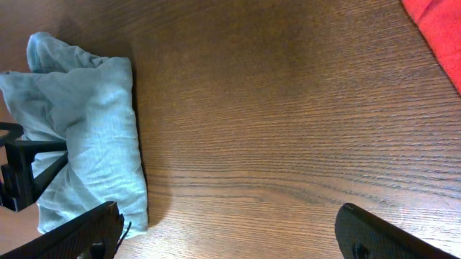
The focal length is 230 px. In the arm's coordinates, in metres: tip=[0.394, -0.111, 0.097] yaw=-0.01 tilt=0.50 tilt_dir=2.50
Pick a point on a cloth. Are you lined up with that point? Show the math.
Cloth: pixel (68, 100)
Going straight down, the gripper lands at: (281, 154)
Error right in the picture ≈ -0.217 m
Error up in the picture ≈ 0.042 m
Picture right, in the arm's axes = (cos(yaw), sin(yaw)) = (cos(-0.01), sin(-0.01)) = (1.000, -0.010)
Picture up, in the arm's axes = (-sin(yaw), cos(yaw)) = (0.010, 1.000)
Move = error right · picture right + error up · picture up = -0.217 · (1.000, -0.010) + 0.042 · (0.010, 1.000) = (-0.217, 0.044) m
New position = tip + move = (0.394, -0.111) + (-0.217, 0.044) = (0.177, -0.067) m
Length of the move = √((-0.217)² + 0.044²) = 0.221 m
Lined up (within 0.02 m)? 0.221 ≥ 0.02, so no
